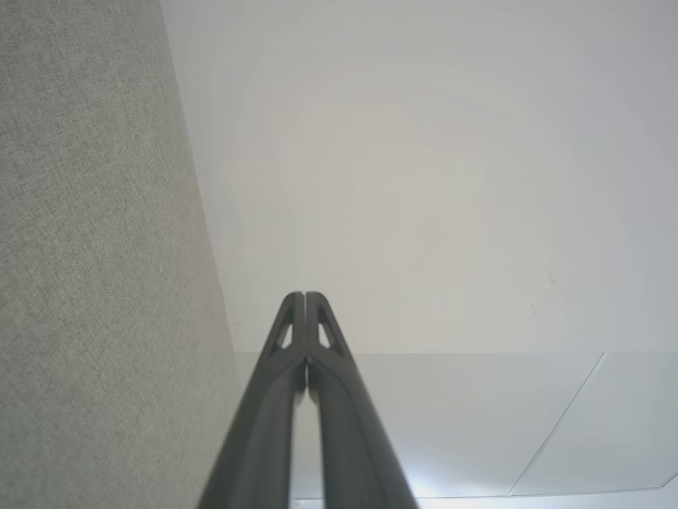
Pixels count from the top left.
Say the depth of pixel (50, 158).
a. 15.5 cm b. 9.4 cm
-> a. 15.5 cm
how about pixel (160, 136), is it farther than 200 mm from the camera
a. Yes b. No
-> a. Yes
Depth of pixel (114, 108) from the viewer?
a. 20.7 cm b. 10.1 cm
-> a. 20.7 cm
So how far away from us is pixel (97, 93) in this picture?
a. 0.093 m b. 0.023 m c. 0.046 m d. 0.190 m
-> d. 0.190 m
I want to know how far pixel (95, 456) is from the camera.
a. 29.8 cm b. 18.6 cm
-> b. 18.6 cm
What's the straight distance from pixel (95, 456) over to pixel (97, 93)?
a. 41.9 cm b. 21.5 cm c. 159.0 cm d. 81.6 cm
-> b. 21.5 cm
